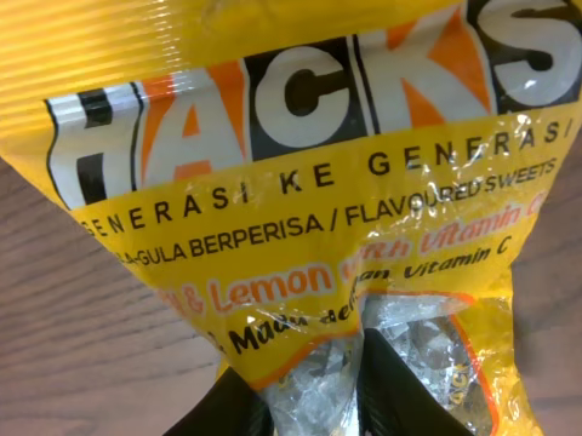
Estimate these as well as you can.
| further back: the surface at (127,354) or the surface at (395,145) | surface at (127,354) |
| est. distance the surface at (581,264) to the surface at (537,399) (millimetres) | 58 |
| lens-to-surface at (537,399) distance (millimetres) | 133 |
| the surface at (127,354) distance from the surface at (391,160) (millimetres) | 129 |
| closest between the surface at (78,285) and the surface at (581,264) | surface at (581,264) |
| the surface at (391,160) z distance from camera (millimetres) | 64 |
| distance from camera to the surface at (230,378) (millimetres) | 71 |
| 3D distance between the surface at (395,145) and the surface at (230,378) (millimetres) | 50 |
